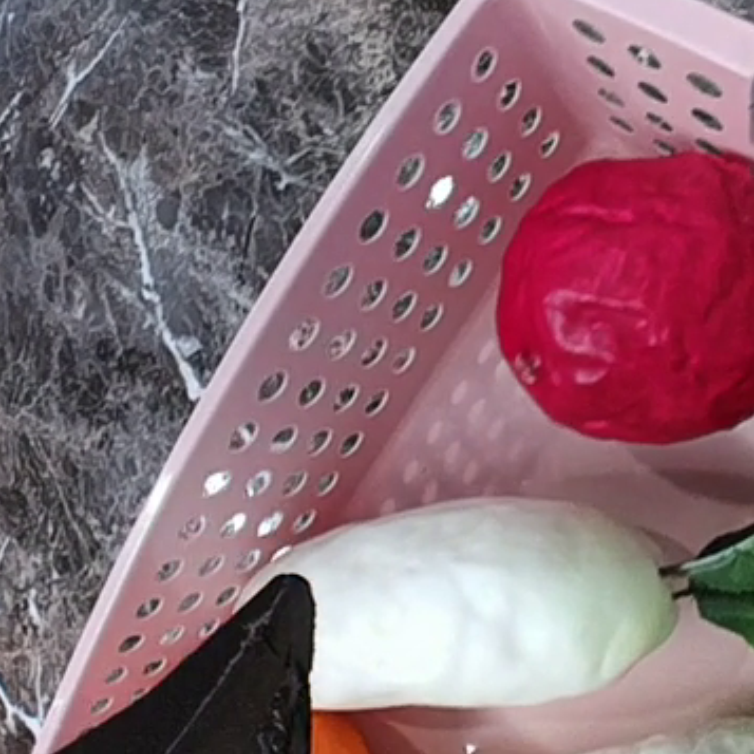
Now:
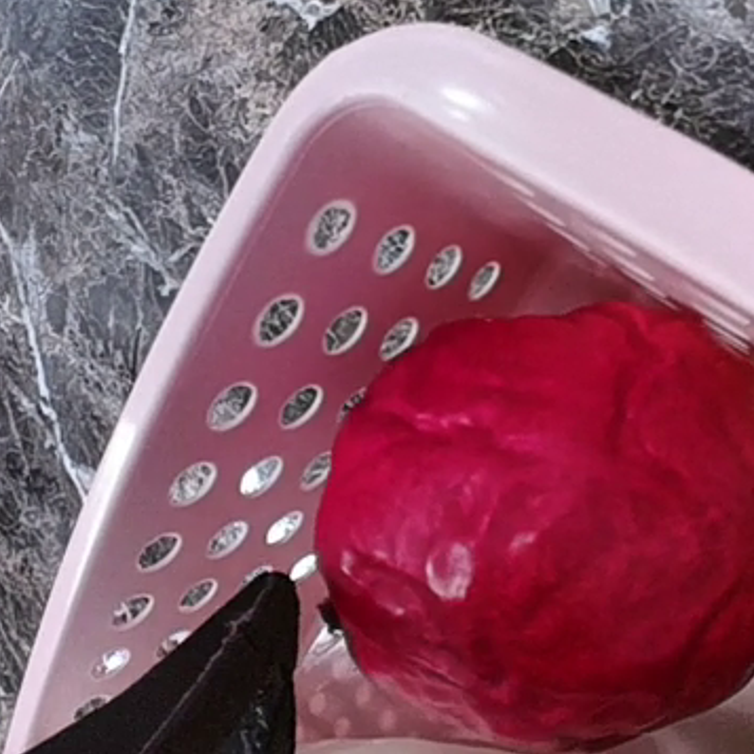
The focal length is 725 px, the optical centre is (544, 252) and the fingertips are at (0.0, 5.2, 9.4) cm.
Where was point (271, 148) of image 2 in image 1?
[459, 16]
